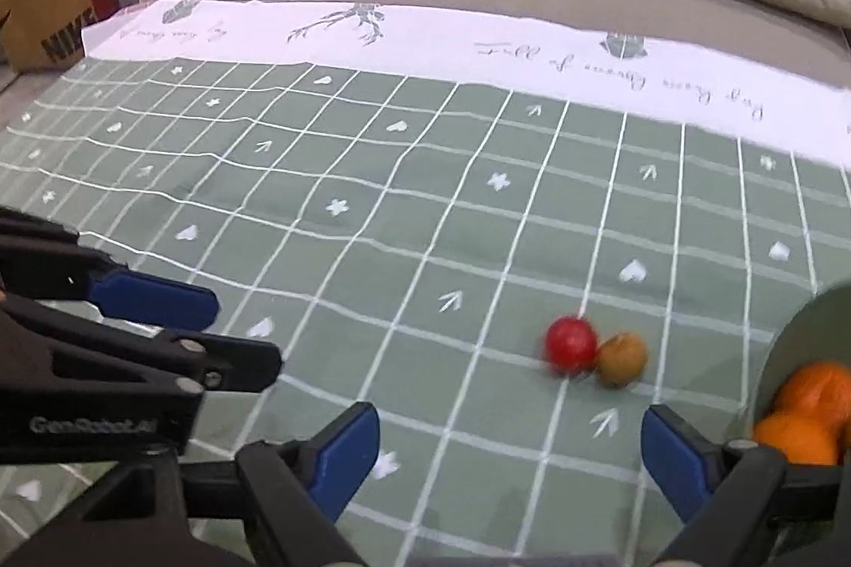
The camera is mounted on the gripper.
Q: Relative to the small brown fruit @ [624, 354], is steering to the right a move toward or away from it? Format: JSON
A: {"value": "toward"}
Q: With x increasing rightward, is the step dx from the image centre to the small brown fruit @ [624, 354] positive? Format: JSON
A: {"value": "yes"}
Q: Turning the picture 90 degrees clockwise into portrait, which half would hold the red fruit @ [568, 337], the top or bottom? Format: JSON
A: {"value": "bottom"}
